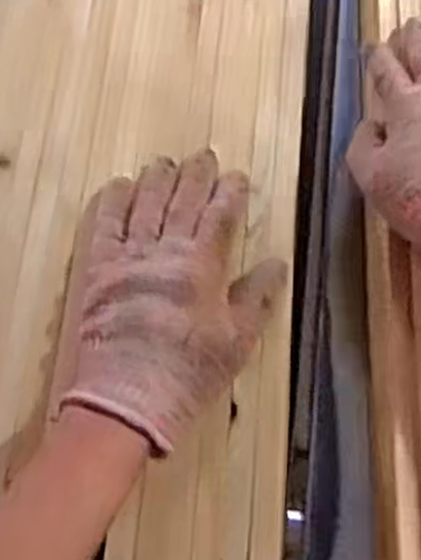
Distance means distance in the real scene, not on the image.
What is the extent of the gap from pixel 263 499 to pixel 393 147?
0.224m

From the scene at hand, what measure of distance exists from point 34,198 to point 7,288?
0.063 meters

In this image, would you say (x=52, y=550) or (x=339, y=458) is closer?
(x=52, y=550)

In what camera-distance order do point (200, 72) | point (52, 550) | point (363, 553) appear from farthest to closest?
point (200, 72)
point (363, 553)
point (52, 550)

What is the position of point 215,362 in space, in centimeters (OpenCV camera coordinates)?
(0.4, 4.5, 46.5)

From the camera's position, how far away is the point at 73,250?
0.533 m

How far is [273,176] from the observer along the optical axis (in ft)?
1.725

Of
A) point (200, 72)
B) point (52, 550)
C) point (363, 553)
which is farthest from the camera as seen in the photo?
point (200, 72)

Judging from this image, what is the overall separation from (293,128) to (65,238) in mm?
174

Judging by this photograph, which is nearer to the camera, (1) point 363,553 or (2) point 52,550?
(2) point 52,550

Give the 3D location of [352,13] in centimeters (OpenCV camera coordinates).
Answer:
(11.2, -21.1, 57.2)

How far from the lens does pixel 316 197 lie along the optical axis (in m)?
0.563

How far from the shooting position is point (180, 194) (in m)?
0.512

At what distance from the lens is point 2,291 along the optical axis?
0.534 meters

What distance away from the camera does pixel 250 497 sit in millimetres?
487

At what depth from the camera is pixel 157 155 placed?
1.763ft

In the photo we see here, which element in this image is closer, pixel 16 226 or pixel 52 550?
pixel 52 550

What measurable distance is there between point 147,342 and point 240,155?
15.1 centimetres

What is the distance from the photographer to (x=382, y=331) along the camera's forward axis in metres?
0.491

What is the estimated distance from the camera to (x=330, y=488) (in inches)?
19.96

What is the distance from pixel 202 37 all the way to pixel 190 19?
19mm

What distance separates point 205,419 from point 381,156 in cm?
19.5

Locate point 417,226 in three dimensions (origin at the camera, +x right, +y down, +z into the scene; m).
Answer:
(0.125, -0.032, 0.454)
